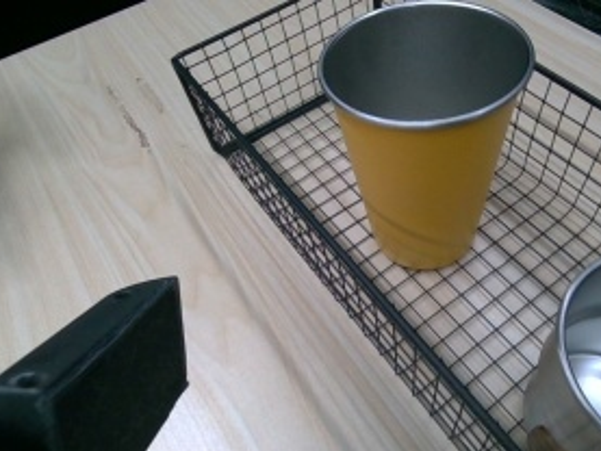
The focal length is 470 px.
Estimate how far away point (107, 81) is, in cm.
39.1
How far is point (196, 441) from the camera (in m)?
0.23
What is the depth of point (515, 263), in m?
0.26
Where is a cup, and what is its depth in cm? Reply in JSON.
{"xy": [428, 63], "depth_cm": 23.1}
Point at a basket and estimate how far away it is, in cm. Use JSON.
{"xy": [267, 124], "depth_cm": 33.8}
